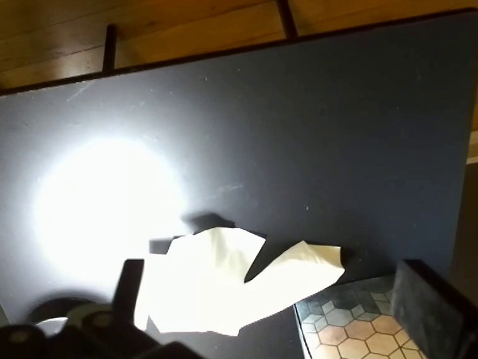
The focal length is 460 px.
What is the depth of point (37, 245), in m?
0.464
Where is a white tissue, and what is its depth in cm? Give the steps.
Position in the image: (198, 298)
Endpoints: (237, 335), (242, 229)
Apparent size = √((242 − 237)² + (335 − 229)²) = 106 px
True size ≈ 11.1 cm
Depth = focal length × true size ÷ apparent size = 460 × 11.1 ÷ 106 = 48.2 cm
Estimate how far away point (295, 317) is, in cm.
51.1
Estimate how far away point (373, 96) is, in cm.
38.4
